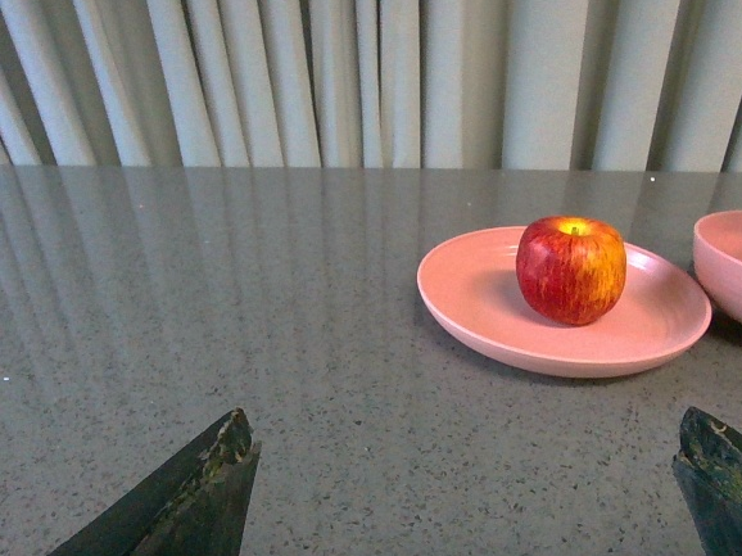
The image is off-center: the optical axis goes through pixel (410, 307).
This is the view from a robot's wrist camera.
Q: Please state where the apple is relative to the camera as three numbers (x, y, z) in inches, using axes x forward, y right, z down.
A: (12.2, 3.8, -1.2)
